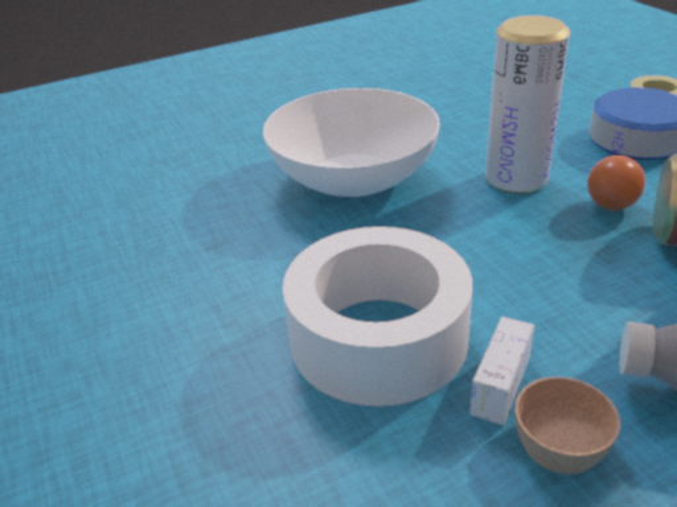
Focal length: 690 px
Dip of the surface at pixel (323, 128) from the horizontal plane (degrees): 48
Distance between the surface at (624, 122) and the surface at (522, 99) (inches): 5
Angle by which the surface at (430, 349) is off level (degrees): 90
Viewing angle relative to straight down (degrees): 53
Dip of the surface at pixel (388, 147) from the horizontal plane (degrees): 38
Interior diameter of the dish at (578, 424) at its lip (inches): 2
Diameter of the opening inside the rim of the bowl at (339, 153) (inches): 6
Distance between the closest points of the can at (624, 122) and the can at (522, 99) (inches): 3
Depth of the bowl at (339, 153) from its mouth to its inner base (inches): 2
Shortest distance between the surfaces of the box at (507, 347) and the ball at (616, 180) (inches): 7
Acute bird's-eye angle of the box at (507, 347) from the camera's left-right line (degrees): 64
